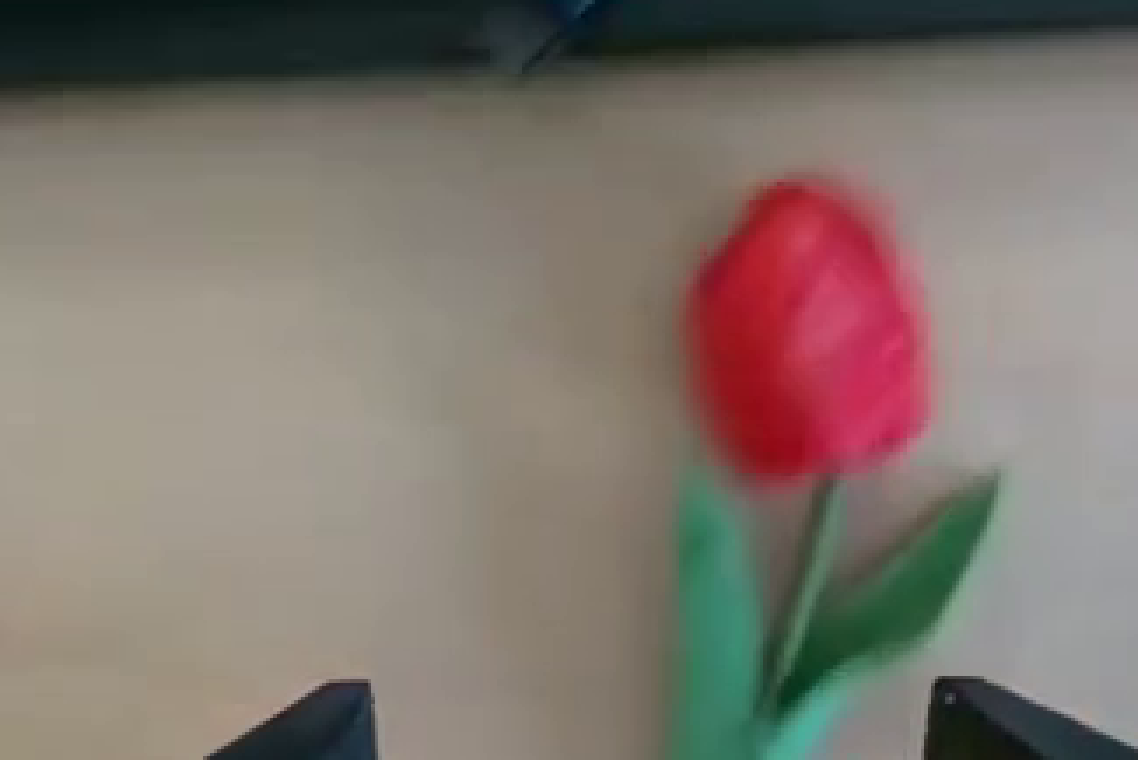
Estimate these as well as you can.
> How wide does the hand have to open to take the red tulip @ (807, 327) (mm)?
around 41mm
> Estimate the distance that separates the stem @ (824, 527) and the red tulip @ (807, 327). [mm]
around 41mm
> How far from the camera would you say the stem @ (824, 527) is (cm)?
around 21.5cm
